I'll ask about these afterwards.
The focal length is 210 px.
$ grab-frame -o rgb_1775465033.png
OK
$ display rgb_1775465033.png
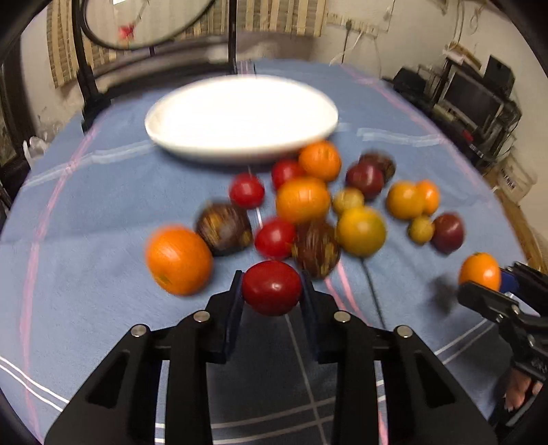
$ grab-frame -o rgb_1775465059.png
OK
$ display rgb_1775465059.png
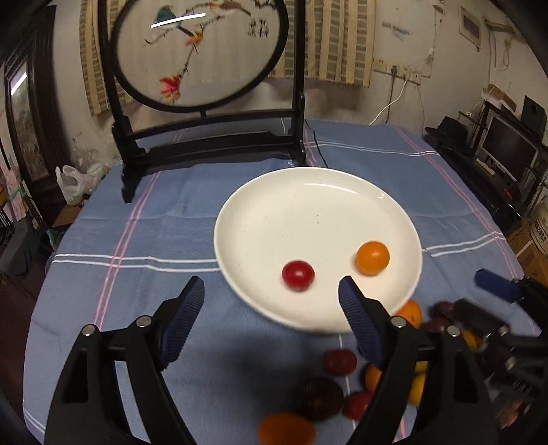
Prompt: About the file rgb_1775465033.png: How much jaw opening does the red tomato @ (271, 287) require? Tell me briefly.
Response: Roughly 32 mm.

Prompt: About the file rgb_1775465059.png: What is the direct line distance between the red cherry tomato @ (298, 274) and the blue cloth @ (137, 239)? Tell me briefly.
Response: Looks like 237 mm.

